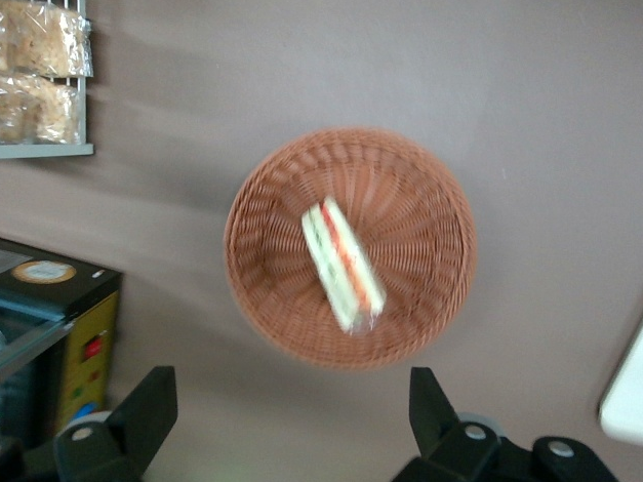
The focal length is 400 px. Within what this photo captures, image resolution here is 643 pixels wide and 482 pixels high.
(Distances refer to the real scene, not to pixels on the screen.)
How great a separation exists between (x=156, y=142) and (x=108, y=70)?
96 mm

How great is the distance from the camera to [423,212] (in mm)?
486

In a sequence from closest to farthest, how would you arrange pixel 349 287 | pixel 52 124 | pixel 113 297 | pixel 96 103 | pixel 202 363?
pixel 349 287 → pixel 52 124 → pixel 96 103 → pixel 113 297 → pixel 202 363

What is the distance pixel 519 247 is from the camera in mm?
503

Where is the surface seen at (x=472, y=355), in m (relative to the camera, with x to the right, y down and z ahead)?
(0.209, 0.158, 0.545)

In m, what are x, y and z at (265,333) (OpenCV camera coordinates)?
(-0.070, 0.115, 0.492)

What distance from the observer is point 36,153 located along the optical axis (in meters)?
0.404

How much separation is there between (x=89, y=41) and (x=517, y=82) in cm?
48.1

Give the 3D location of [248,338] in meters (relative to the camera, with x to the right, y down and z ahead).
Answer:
(-0.102, 0.137, 0.556)

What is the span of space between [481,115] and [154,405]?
46.0 cm

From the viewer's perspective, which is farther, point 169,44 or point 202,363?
point 202,363

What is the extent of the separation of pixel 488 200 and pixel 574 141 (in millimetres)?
118

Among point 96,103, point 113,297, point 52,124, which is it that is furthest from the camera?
point 113,297

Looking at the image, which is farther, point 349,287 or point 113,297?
point 113,297

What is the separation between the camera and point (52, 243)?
0.533 m

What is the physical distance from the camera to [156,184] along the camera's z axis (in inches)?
19.94

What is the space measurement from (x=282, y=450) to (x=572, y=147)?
22.71 inches

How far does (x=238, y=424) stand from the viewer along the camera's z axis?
1.948 ft

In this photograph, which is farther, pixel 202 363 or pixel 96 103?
pixel 202 363

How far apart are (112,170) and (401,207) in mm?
366

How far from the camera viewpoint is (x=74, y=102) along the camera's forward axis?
44.7 centimetres

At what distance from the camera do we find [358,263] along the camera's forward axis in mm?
420

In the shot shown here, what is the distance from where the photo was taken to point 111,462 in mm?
88
